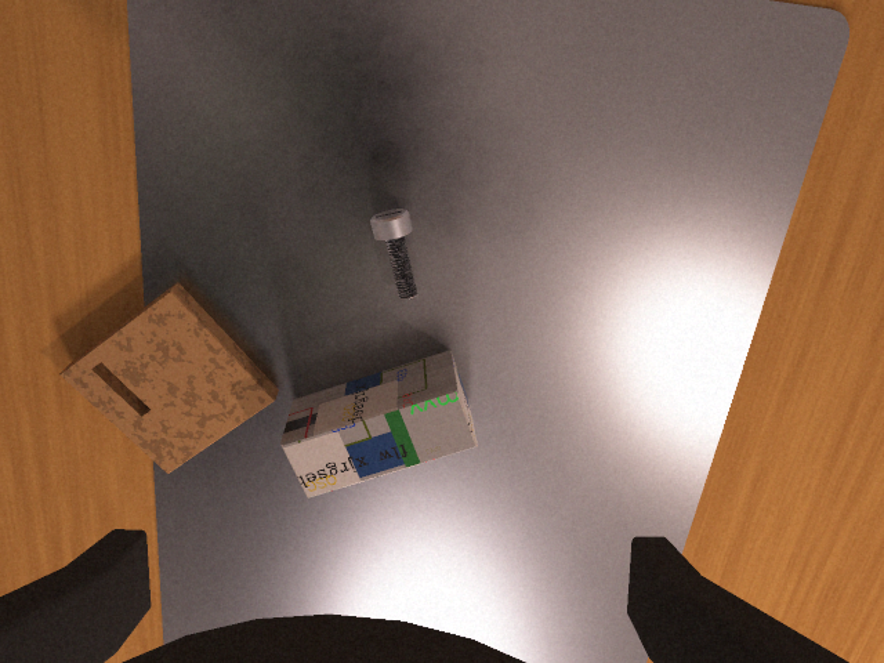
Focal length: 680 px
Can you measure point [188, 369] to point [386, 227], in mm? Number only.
103
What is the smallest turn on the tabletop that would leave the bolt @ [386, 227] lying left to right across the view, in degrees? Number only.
78
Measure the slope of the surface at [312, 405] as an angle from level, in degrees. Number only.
90
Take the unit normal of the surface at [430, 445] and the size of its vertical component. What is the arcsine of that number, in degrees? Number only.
90
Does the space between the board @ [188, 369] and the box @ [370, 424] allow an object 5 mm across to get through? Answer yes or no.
Yes
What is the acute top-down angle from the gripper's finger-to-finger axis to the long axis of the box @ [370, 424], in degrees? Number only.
19
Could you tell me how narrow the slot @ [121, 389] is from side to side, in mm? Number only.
5
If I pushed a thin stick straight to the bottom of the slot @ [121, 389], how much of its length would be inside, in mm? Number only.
8
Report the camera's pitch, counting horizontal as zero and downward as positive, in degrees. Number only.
66
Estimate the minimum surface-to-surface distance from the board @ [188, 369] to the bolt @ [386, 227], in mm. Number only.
69
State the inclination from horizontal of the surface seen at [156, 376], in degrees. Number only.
0
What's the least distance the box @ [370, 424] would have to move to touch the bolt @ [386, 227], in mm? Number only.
31
